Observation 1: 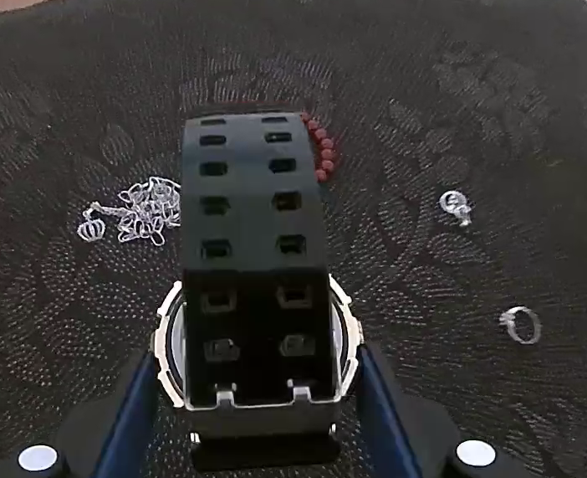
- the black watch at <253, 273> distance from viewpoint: 100 mm
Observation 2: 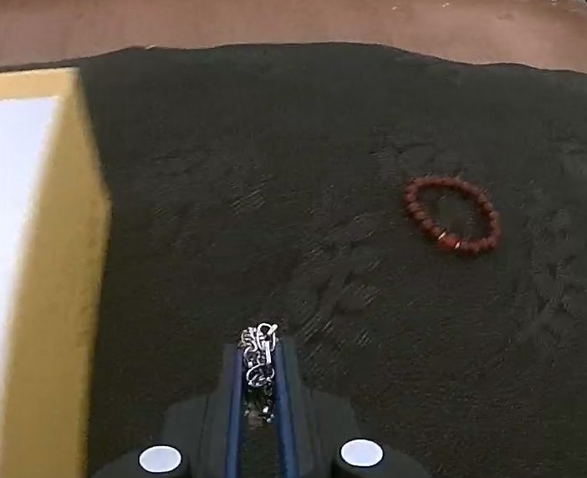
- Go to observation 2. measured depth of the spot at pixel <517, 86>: 436 mm
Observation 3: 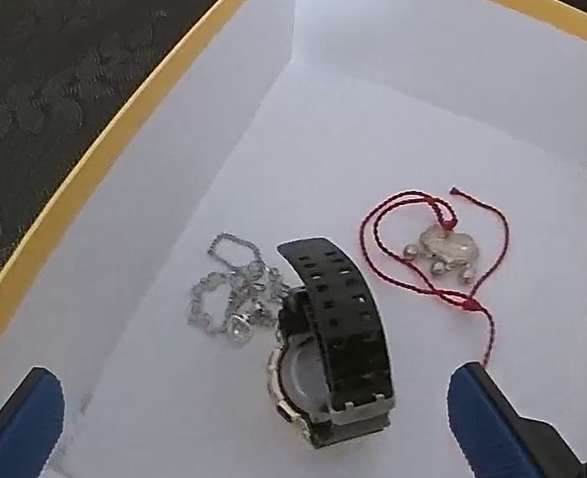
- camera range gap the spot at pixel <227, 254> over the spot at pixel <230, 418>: 45 mm
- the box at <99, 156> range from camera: 154 mm
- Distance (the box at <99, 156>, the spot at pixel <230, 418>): 125 mm
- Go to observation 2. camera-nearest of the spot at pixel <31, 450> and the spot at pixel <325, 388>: the spot at pixel <31, 450>
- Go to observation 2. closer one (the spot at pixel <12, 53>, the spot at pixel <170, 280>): the spot at pixel <170, 280>
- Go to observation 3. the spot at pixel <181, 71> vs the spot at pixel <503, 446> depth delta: 103 mm
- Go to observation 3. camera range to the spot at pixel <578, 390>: 234 mm
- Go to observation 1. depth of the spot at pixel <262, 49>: 315 mm
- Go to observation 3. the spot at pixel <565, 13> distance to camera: 246 mm
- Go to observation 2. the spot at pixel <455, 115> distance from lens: 398 mm
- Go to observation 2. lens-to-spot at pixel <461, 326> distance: 290 mm
